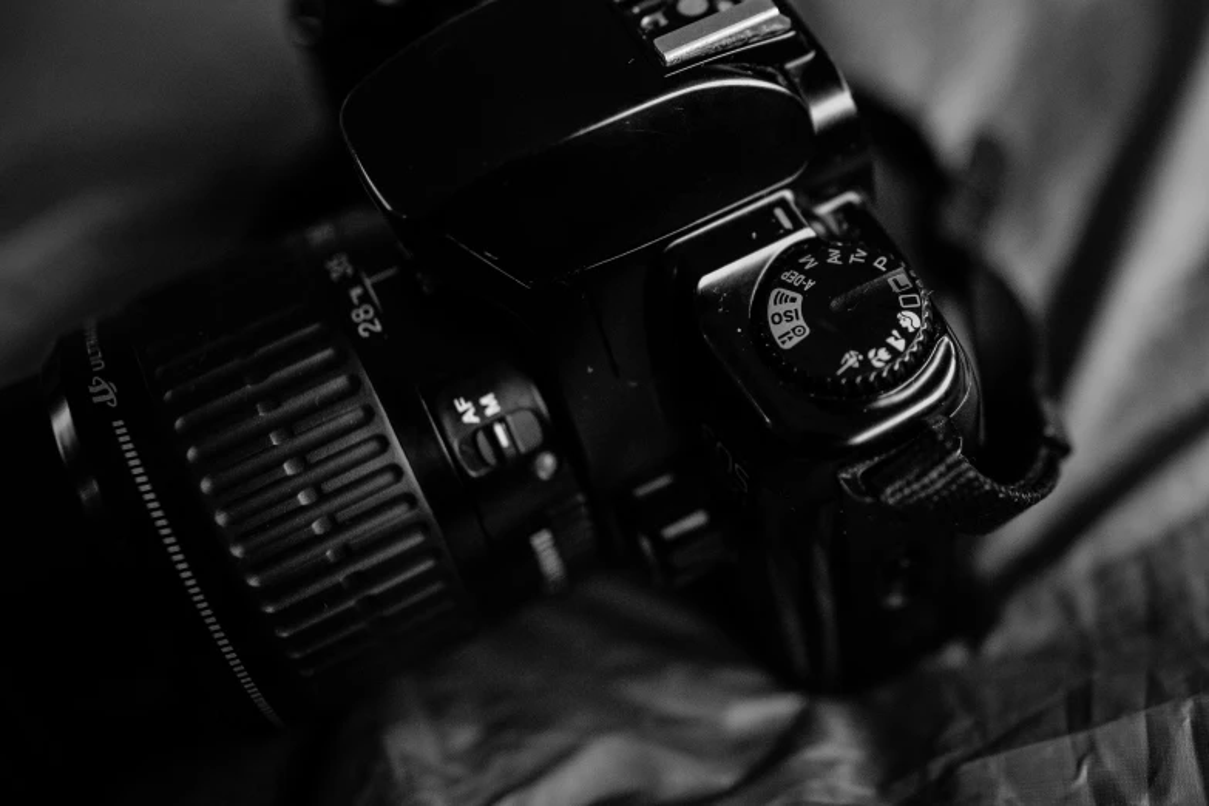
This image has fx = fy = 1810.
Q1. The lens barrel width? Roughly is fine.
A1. Approximately 7 cm.

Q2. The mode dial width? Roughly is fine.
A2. Approximately 2 cm.

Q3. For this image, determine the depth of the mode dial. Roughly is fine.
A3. Approximately 20 cm.

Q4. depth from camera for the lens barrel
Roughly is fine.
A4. Approximately 22 cm.

